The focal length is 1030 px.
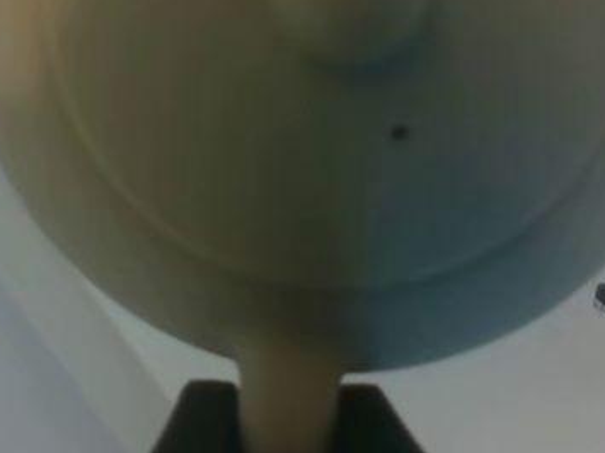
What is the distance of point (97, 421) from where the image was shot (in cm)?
36.8

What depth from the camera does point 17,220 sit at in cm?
32.5

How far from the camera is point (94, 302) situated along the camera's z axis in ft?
1.09

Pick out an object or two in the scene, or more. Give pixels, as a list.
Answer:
- brown teapot [348, 36]

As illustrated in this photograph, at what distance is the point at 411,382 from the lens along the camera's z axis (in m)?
0.30

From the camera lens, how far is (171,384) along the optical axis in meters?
0.34
